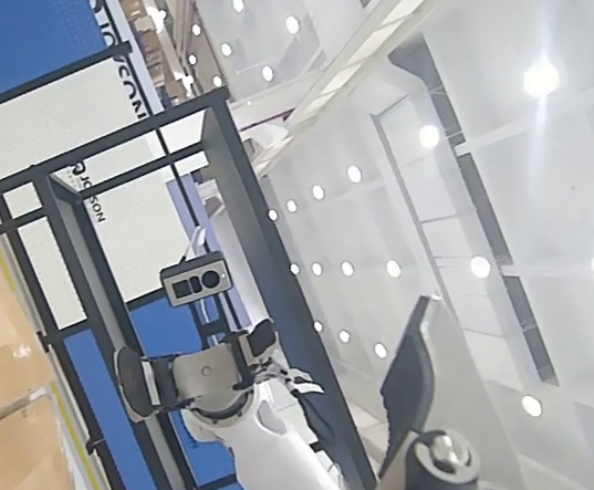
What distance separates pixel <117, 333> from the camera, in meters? 0.97 meters
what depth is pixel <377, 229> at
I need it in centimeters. 683 centimeters
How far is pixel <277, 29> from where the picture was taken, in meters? 5.98 meters
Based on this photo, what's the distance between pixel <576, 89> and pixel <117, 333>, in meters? 5.05 meters
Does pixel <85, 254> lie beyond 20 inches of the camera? yes
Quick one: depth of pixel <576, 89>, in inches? 199 inches
